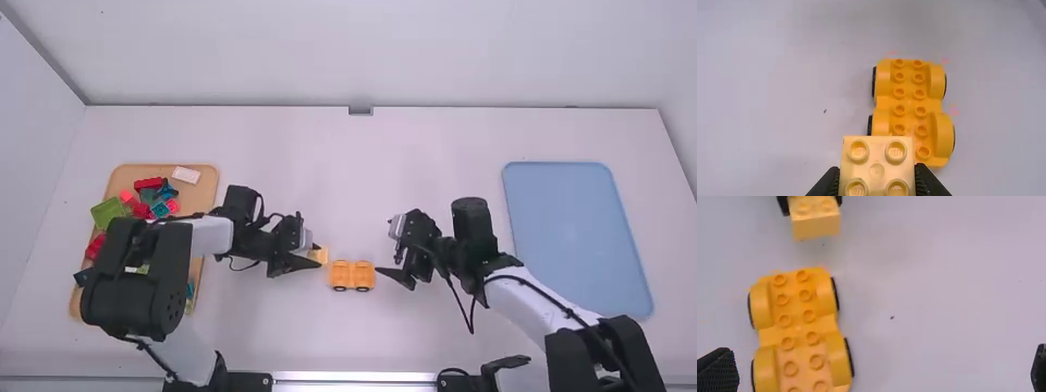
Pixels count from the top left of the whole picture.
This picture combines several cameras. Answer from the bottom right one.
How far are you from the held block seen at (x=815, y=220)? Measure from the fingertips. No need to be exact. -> Approximately 12 cm.
